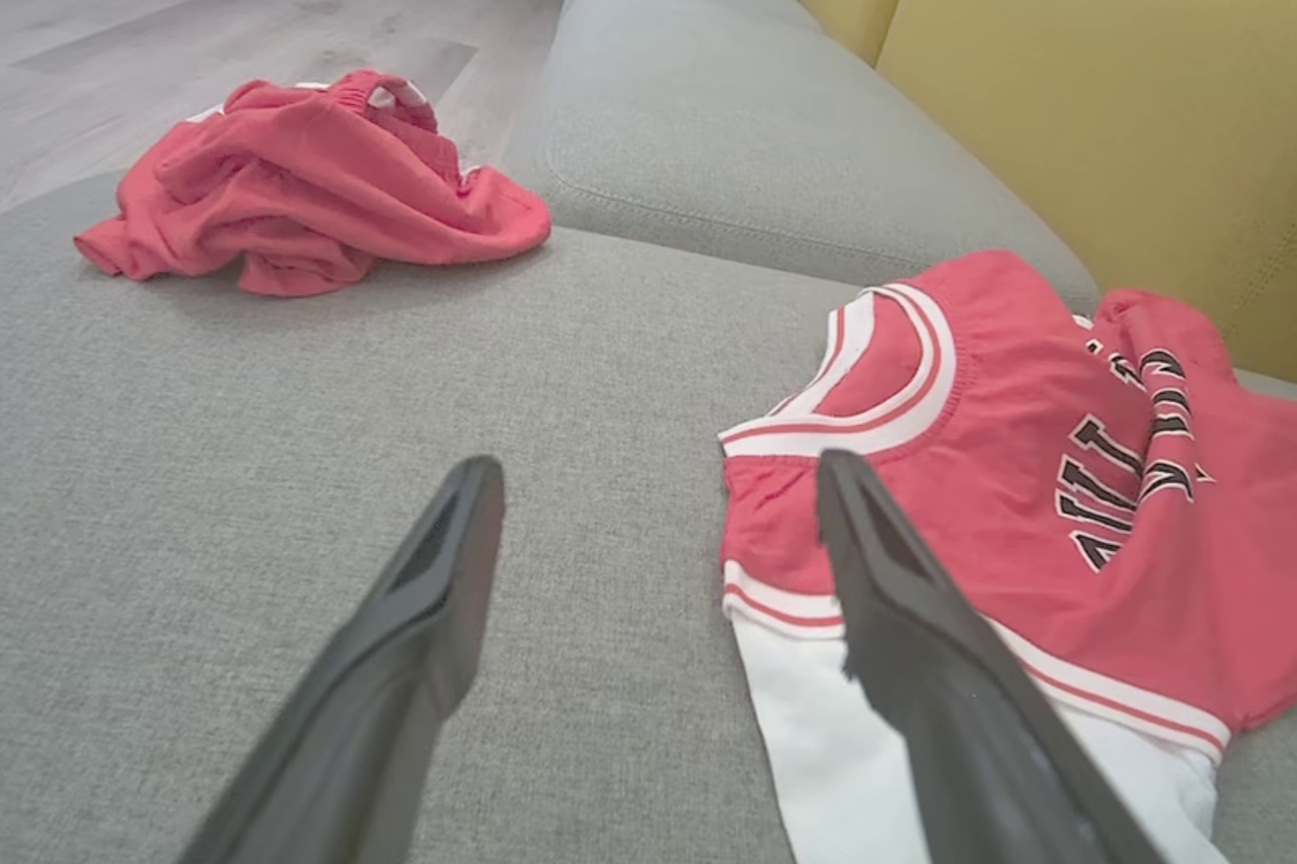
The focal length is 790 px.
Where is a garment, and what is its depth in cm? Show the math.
Position in the image: (305, 182)
Endpoints: (299, 87), (318, 292)
Span in pixels = sqrt((318 - 299)**2 + (292 - 87)**2) = 206 px
Physical span ~ 8.1 cm
Depth = focal length * physical span / span in pixels = 790 * 8.1 / 206 = 31.1 cm
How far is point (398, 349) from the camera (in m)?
0.31
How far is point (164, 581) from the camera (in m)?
0.21
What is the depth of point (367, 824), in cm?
6.2
